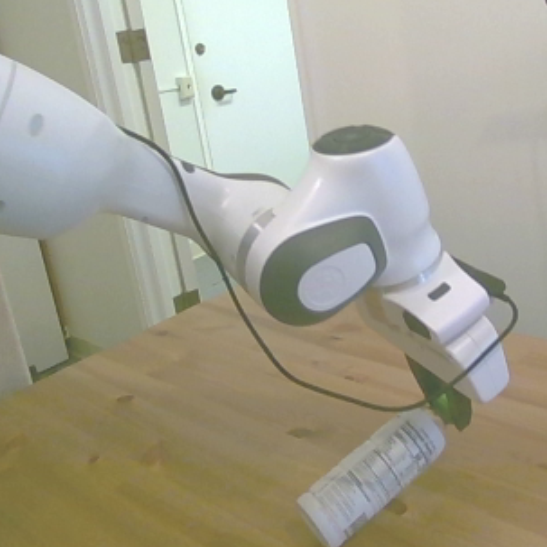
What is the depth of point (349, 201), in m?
0.568
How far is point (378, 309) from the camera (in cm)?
64.1
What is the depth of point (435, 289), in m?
0.619
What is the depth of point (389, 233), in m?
0.590
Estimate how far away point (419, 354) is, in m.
0.687
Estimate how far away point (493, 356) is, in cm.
61.5
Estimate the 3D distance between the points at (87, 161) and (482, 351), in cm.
35.5
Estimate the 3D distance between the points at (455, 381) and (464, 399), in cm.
8.4
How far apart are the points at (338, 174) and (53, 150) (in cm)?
21.6
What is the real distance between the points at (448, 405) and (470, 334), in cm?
14.3
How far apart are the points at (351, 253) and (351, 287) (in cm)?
3.0
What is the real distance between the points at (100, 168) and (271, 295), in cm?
16.3
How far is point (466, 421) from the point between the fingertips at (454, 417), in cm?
2.1
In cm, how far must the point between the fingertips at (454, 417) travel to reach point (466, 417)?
2.4
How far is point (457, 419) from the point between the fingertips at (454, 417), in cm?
3.2
